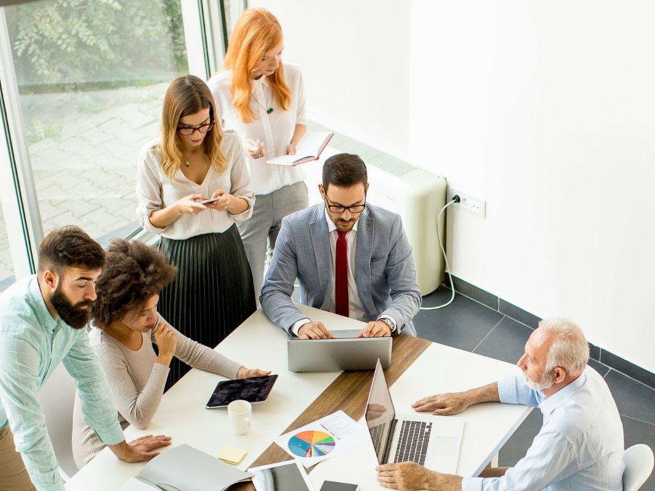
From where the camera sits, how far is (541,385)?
2.34 meters

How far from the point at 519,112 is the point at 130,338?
244 centimetres

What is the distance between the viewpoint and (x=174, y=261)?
3.31 metres

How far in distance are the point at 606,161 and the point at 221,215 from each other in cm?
190

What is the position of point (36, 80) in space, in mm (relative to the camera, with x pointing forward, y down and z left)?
(3523, -771, 1355)

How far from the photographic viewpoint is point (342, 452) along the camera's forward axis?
2.44 meters

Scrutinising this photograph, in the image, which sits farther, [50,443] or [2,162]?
[2,162]

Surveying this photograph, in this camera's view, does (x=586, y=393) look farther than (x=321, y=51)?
No

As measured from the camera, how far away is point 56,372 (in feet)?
8.79

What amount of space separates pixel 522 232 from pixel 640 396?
3.49ft

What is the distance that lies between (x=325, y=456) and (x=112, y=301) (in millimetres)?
882

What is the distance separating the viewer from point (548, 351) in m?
2.32

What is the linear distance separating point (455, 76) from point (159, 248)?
195cm

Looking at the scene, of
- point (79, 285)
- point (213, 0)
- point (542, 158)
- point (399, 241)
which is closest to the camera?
point (79, 285)

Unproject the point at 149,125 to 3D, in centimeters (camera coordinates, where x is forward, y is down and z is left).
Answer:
(454, -72, 107)

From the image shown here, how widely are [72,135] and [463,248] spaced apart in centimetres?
238

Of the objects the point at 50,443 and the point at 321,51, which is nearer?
the point at 50,443

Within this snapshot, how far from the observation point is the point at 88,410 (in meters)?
2.42

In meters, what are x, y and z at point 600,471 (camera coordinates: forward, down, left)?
(2.24, 0.67, -0.81)

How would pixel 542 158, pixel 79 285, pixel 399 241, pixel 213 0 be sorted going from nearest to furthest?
1. pixel 79 285
2. pixel 399 241
3. pixel 542 158
4. pixel 213 0

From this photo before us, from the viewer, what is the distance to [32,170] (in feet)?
11.7

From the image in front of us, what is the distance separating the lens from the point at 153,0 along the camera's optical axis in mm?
4281

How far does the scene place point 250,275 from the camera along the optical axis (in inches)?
138
